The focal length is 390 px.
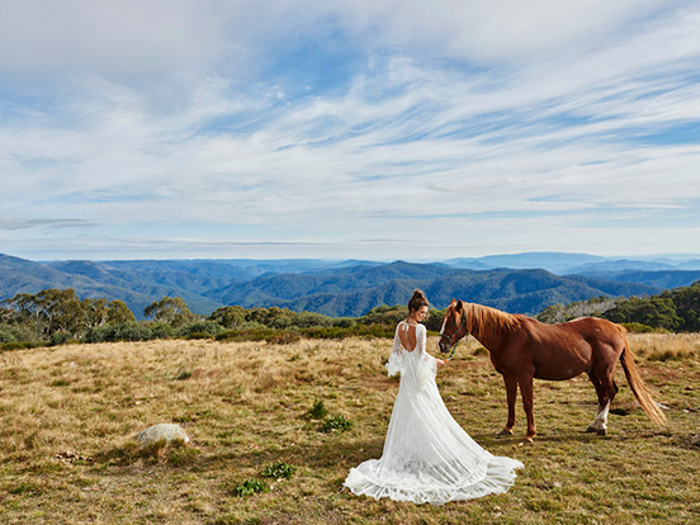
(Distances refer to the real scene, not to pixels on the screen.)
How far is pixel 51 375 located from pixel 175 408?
6.97 m

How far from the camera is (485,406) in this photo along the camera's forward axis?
410 inches

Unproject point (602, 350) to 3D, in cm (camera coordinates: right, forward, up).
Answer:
(504, 794, -177)

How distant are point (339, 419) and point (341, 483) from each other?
298 centimetres

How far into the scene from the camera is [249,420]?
9.56 metres

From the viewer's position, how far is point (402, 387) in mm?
6739

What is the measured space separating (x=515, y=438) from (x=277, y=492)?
16.0ft

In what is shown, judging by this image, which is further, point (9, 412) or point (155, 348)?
point (155, 348)

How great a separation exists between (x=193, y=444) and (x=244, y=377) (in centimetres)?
529

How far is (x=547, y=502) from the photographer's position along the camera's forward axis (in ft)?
17.2

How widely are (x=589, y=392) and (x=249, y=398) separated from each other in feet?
31.7

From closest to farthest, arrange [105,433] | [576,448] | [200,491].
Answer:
[200,491] < [576,448] < [105,433]

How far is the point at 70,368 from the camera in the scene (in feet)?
48.1

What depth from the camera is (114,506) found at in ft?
18.2

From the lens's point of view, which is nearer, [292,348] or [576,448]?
[576,448]

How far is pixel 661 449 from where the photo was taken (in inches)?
270

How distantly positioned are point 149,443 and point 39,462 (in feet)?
6.05

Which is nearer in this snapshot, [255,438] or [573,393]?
[255,438]

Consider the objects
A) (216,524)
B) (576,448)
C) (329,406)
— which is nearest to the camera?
(216,524)

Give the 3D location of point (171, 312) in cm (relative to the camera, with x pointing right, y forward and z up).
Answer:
(-3474, 7345, -986)

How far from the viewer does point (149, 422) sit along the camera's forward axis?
914 cm

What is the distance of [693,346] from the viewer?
1590 centimetres

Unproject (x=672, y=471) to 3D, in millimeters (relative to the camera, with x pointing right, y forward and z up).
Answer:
(4848, 6025, -3153)
